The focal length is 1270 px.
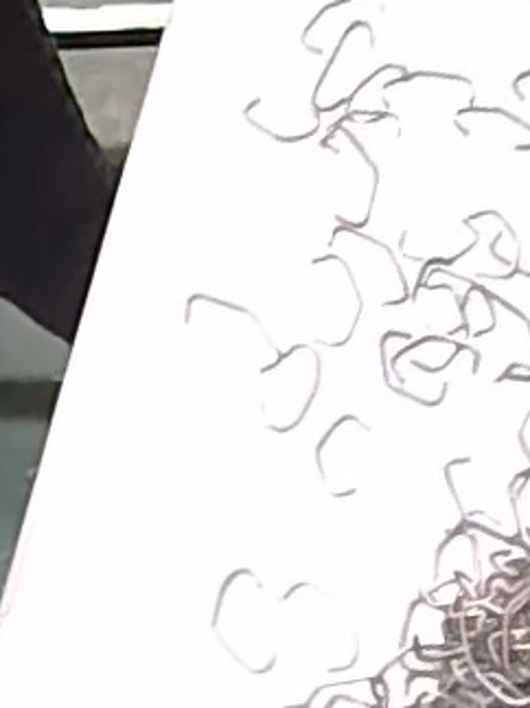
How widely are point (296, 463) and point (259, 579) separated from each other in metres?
0.04

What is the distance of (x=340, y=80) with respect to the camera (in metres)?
0.51

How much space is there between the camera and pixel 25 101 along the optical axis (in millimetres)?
810

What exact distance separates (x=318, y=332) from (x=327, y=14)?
0.457 feet

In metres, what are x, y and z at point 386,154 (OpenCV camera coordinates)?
(0.047, -0.076, 0.500)

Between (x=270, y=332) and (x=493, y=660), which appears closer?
(x=493, y=660)

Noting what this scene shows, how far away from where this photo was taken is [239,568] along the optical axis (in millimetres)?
425

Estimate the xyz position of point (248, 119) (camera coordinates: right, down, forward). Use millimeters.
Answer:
(-6, -89, 500)

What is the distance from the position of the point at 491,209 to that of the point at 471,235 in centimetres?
1.4

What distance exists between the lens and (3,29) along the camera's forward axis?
29.39 inches

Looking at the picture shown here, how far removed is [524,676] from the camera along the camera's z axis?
0.40 meters

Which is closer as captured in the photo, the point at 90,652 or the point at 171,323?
the point at 90,652

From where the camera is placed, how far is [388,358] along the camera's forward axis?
46.2cm

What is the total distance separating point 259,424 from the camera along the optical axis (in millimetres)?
450

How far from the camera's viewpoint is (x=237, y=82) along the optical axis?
1.652ft

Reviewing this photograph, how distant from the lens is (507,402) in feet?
1.50

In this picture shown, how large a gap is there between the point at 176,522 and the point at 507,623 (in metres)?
0.12

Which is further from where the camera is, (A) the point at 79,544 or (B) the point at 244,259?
(B) the point at 244,259

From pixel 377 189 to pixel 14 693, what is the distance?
229mm

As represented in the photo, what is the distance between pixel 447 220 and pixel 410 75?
0.217 feet

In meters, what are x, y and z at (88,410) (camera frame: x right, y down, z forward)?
(-0.062, 0.020, 0.445)
